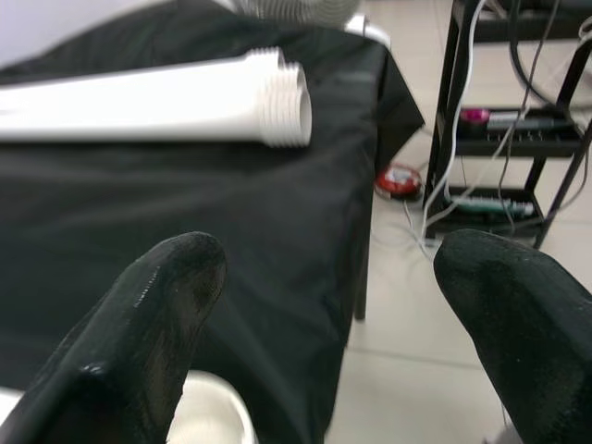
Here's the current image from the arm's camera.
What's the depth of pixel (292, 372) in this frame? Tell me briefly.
It's 6.8 inches away.
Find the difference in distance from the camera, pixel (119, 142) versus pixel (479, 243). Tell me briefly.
Around 10.5 inches, I think.
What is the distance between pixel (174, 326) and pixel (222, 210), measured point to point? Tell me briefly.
roughly 7.7 inches
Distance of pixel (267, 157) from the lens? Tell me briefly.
I'd say 12.2 inches.
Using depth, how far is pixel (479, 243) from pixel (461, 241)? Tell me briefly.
Best guess: 0.2 inches.
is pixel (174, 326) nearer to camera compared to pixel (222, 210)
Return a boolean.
true
